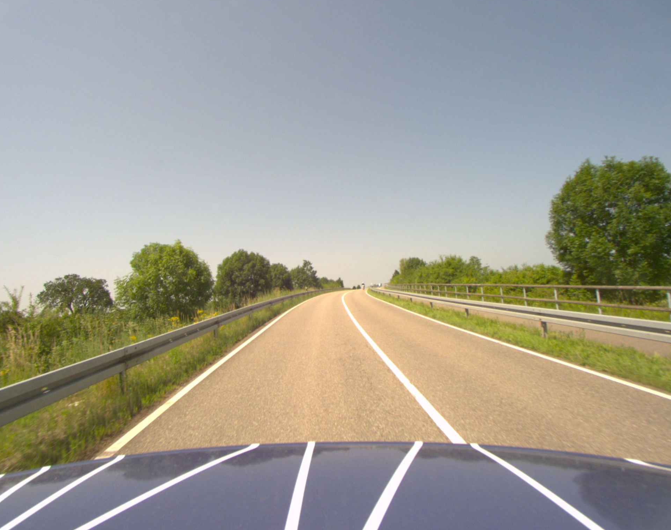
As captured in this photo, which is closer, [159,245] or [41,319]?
[41,319]

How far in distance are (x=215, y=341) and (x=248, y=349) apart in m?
0.88

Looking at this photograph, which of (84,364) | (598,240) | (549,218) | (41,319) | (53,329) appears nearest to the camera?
(84,364)

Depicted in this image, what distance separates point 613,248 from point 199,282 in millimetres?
17623

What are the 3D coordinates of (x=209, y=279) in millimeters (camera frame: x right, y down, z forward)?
(-6920, 818, 16724)

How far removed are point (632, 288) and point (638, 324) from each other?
2.64m

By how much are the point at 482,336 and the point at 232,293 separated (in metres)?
24.2

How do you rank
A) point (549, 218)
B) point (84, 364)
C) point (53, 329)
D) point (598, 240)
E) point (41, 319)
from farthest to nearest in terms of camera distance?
1. point (549, 218)
2. point (598, 240)
3. point (53, 329)
4. point (41, 319)
5. point (84, 364)

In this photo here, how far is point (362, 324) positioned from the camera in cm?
1347

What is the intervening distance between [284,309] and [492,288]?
41.2 feet

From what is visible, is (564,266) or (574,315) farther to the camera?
(564,266)

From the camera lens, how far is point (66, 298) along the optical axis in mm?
64744

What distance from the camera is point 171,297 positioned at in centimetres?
1438

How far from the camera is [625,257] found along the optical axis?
42.0 feet

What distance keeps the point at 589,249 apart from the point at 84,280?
87743 mm

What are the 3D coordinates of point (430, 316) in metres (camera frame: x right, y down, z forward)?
(4.17, 2.35, 14.48)

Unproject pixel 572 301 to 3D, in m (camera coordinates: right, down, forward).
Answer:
(10.81, 1.74, 15.46)

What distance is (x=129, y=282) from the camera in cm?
1429

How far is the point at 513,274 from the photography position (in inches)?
938

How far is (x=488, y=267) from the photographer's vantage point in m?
29.3

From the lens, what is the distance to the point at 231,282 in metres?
29.5

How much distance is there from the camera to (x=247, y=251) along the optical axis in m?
30.5

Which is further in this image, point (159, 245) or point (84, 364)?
point (159, 245)
